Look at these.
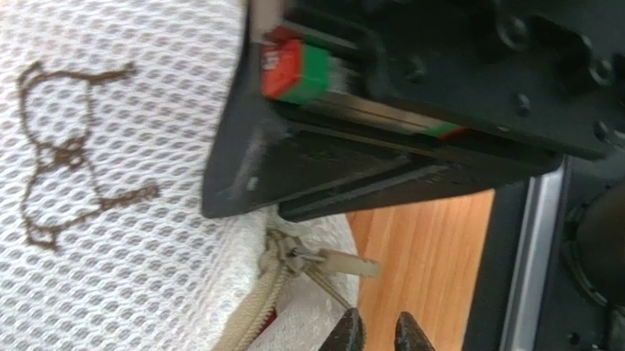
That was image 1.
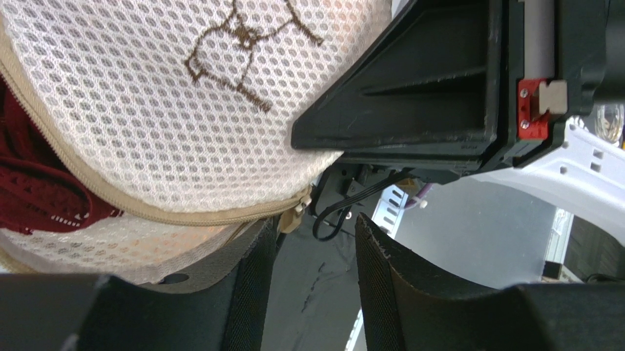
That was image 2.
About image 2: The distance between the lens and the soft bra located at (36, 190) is 5 inches.
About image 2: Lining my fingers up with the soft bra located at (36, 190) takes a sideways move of 5 inches to the left.
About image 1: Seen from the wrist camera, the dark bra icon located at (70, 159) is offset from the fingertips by 3 inches to the left.
